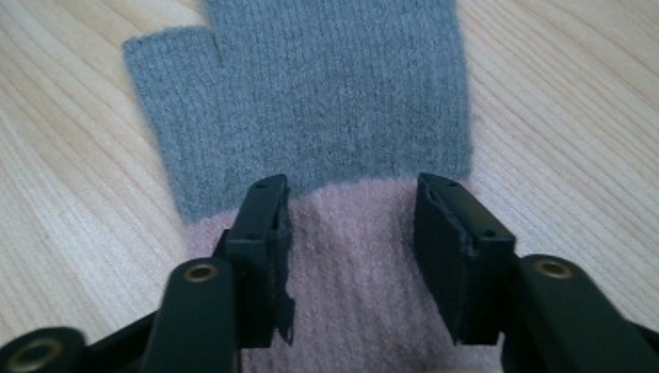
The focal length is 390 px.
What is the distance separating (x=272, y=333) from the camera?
0.239ft

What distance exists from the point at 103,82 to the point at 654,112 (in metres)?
0.187

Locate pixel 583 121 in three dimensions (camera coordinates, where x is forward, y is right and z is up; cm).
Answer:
(13.1, 8.5, 2.2)

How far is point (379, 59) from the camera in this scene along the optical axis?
0.129 metres

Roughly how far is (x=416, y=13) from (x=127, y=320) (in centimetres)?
13.7

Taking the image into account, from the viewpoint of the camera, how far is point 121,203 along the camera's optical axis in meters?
0.118

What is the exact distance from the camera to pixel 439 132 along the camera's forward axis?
0.126m

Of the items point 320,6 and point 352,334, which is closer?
point 352,334

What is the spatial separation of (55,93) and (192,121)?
5.0 centimetres

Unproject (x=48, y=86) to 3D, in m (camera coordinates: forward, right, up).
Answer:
(0.126, -0.095, 0.034)

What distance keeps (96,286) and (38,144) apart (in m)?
0.051

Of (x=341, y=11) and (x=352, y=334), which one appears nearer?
(x=352, y=334)

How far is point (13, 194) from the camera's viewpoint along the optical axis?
0.386 feet

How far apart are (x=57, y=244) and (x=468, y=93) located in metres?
0.140

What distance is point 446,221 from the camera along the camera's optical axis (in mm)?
79

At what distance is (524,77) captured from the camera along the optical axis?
134mm

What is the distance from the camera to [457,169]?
12.5 centimetres

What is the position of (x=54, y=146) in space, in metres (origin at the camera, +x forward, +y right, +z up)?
(0.122, -0.089, 0.013)

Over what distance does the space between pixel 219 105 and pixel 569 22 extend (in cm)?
12.8

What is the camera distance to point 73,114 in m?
0.124
